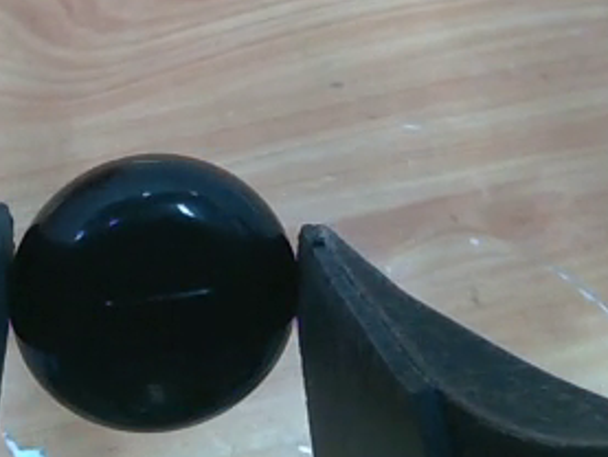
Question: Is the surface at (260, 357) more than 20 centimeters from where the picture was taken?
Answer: No.

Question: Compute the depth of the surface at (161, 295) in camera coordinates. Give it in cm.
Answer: 13.4

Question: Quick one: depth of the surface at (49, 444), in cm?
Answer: 24.0

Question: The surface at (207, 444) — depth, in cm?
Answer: 25.2

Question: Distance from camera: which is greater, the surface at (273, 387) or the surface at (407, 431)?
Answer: surface at (273, 387)

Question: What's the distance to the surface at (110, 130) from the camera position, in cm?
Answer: 25.4

